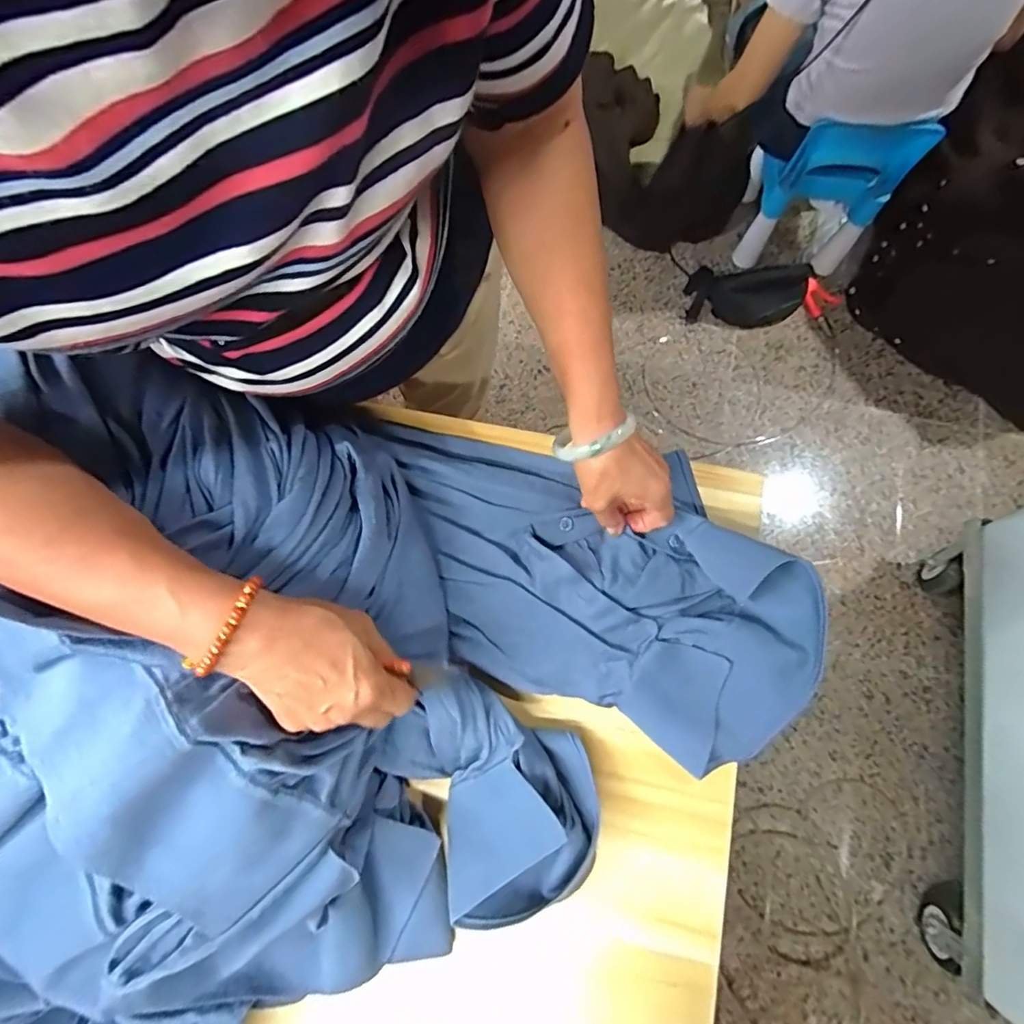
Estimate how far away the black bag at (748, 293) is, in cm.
133.5
